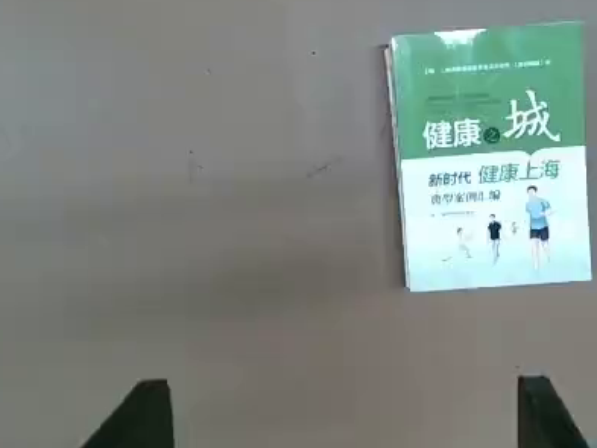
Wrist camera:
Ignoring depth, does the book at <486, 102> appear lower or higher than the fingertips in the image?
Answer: higher
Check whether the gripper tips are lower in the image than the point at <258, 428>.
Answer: no
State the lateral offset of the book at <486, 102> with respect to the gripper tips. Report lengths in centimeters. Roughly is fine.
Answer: right: 10
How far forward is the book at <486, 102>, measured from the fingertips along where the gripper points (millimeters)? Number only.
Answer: 393
